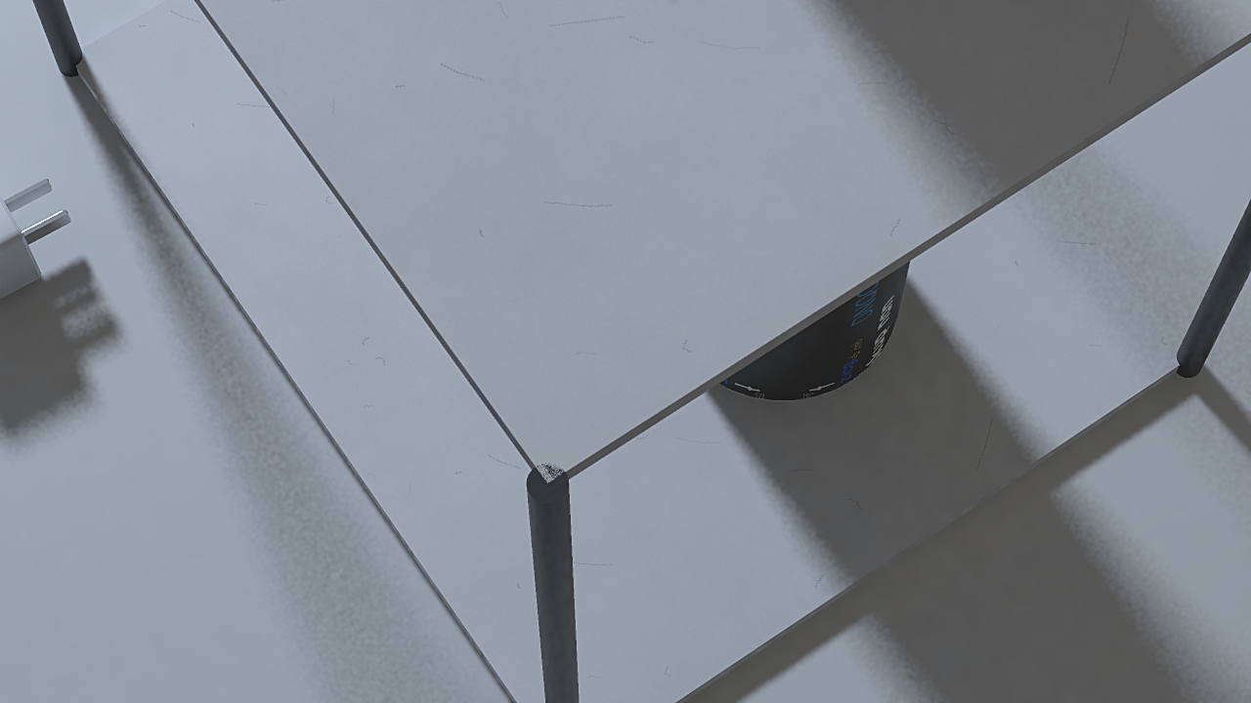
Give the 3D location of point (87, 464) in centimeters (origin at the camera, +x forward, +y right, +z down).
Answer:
(85.3, -16.5, 3.5)

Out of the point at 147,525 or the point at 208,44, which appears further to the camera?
the point at 208,44

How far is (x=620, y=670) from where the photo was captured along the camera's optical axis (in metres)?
0.82

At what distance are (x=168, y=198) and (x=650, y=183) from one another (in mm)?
311

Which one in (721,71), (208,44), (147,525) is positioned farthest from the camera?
(208,44)

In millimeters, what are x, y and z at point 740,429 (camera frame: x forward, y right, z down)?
(851, 35, 24)

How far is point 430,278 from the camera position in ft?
1.97

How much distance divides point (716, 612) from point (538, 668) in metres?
0.06

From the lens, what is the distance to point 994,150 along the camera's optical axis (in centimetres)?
61.2

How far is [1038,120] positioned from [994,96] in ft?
0.04

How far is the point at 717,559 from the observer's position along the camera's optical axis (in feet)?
2.74

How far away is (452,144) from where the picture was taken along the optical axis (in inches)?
24.10

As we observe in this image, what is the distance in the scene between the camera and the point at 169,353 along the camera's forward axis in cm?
86.7

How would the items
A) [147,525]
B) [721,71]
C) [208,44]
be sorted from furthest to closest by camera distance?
[208,44], [147,525], [721,71]

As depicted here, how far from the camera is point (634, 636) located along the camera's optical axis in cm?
82.6

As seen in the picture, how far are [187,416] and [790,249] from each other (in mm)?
311

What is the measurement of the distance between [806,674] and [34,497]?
0.788ft

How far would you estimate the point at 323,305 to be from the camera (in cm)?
86.7

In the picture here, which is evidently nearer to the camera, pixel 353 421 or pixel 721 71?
pixel 721 71

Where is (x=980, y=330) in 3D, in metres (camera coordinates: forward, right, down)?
(0.864, 0.110, -0.007)

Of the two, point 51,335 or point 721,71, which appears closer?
point 721,71

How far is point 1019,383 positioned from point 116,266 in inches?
11.21

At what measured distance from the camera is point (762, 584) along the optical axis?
832 mm
